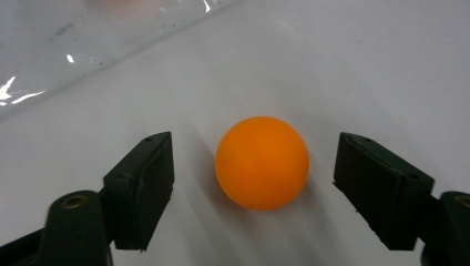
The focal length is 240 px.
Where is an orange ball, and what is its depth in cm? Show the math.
Pixel: (262, 155)
Edges: (262, 116), (262, 210)
Apparent span = 210 - 116 = 94 px
Physical span ≈ 3.7 cm
Depth = focal length * physical span / apparent span = 240 * 3.7 / 94 = 9.4 cm
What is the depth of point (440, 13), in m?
0.15
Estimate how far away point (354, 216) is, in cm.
11.5
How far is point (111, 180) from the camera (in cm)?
6.1
